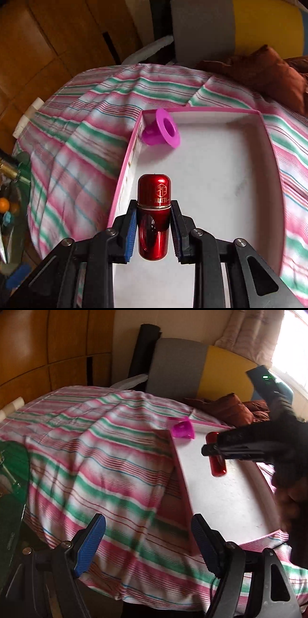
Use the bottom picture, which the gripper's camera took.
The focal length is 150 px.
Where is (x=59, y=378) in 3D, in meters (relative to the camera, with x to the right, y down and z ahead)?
(-0.622, -0.594, 0.710)

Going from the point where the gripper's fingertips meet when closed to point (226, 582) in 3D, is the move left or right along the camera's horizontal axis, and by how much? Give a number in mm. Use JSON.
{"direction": "right", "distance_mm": 38}

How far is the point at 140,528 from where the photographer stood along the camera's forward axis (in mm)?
167

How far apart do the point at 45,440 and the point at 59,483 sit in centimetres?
17.0

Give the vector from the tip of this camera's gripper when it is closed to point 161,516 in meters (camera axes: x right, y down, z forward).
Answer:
(0.016, 0.025, 0.061)

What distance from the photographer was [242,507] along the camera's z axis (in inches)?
8.36

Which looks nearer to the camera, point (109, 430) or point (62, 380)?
point (109, 430)

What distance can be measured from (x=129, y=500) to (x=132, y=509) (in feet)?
0.049

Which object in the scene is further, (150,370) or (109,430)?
(150,370)

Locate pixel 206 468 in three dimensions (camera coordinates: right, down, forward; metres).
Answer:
(0.102, 0.008, 0.269)

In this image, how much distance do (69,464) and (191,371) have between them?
38.36 inches

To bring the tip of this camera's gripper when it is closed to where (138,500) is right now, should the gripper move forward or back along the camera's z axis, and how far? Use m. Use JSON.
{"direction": "forward", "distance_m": 0.071}

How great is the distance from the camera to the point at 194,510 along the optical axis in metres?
0.201

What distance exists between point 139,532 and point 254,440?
6.27 inches

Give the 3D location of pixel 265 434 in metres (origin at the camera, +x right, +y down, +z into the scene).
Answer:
(0.091, -0.026, 0.092)

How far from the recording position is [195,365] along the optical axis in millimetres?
807

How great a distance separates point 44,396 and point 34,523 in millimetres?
694

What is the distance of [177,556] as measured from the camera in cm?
15.0

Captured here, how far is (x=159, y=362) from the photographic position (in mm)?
871

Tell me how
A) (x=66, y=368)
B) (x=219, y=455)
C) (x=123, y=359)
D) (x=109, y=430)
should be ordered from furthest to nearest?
(x=123, y=359)
(x=66, y=368)
(x=109, y=430)
(x=219, y=455)

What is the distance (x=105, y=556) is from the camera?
0.140 metres

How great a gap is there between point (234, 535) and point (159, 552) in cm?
11.8

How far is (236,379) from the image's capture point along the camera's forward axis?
0.757m

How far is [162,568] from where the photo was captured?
0.458 feet

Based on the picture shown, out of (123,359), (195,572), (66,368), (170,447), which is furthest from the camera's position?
(123,359)

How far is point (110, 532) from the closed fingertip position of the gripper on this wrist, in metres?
0.072

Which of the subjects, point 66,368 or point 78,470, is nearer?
point 78,470
